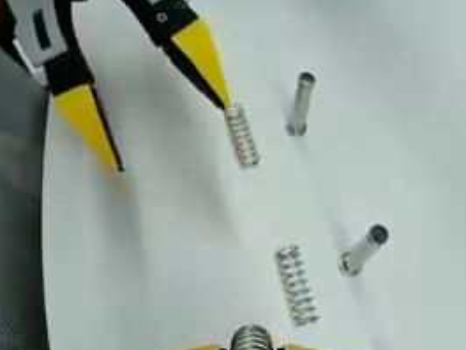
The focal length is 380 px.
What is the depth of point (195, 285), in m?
0.236
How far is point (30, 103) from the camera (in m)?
0.308
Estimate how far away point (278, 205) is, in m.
0.263
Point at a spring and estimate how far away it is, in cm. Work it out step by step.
Location: (288, 258)
Edge pixels: (284, 246), (307, 324)
Size in pixels = sqrt((307 - 284)^2 + (324 - 246)^2) = 81 px
Actual size ≈ 5.3 cm
Depth = focal length * actual size / size in pixels = 380 * 5.3 / 81 = 24.9 cm
